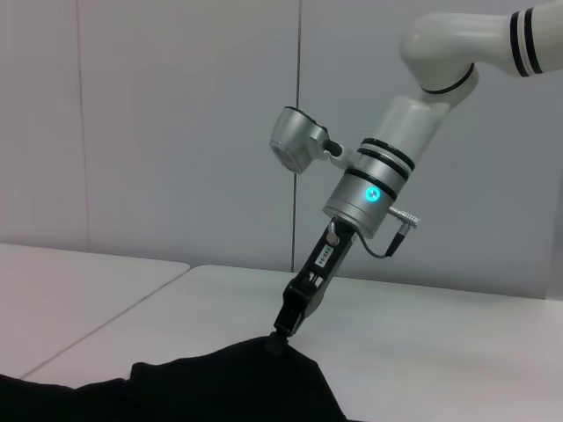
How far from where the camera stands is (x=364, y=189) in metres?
0.490

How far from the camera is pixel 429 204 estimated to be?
0.799 m

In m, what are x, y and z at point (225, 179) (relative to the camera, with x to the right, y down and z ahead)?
(-0.082, -0.056, 0.878)

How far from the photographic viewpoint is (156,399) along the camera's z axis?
1.489 feet

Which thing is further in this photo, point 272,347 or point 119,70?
point 119,70

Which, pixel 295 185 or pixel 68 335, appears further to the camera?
pixel 295 185

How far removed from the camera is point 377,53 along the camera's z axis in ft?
2.552

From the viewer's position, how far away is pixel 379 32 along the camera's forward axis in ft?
2.532

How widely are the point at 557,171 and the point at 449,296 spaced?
0.228m

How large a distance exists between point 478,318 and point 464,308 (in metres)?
0.036

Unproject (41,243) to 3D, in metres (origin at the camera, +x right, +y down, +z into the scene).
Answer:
(-0.425, 0.053, 0.983)

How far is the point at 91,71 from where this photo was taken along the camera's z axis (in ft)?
2.941

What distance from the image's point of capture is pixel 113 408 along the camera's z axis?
0.441 m

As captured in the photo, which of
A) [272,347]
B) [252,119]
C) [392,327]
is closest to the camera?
[272,347]

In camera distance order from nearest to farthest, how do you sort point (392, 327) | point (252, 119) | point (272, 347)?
point (272, 347) → point (392, 327) → point (252, 119)

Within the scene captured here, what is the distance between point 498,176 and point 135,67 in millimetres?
585

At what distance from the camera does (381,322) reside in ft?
2.187

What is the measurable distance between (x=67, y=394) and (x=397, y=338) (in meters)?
0.355

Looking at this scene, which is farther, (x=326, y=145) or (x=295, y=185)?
(x=295, y=185)

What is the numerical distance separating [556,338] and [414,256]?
0.235m

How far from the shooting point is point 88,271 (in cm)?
84.4

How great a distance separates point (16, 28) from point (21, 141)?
19.0 cm

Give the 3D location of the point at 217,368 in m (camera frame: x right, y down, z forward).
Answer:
(-0.053, 0.144, 0.499)
